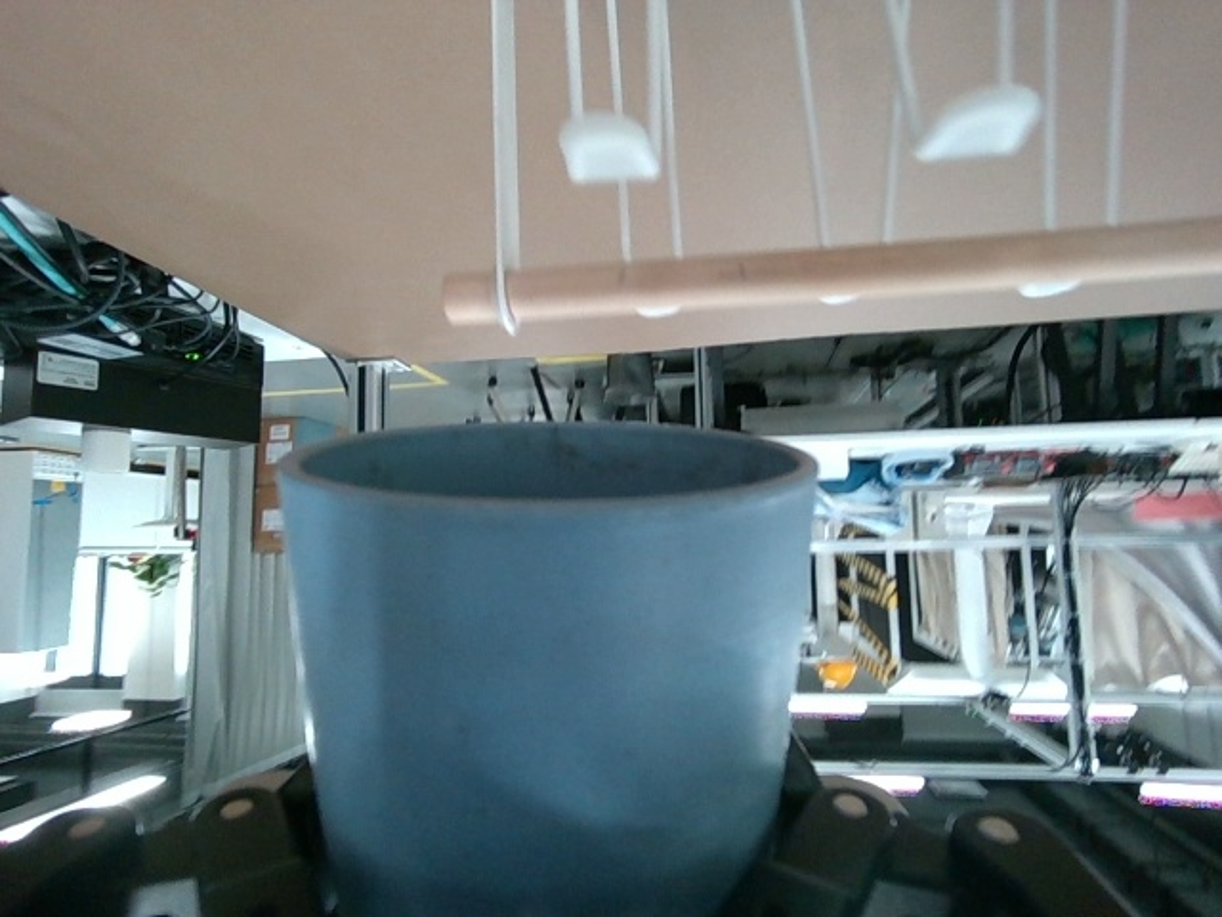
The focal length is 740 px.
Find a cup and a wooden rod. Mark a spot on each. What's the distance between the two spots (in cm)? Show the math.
Cup: pixel (550, 660), depth ≈ 7.5 cm
Wooden rod: pixel (841, 270), depth ≈ 19.3 cm
Offset in the image plane ≈ 9.6 cm
Depth offset = 19.3 − 7.5 = 11.8 cm
Distance = √(offset in the image plane² + depth offset²) = √(9.6² + 11.8²) = 15.2 cm
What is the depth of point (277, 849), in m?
0.095
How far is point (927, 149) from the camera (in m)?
0.161
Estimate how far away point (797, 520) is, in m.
0.087
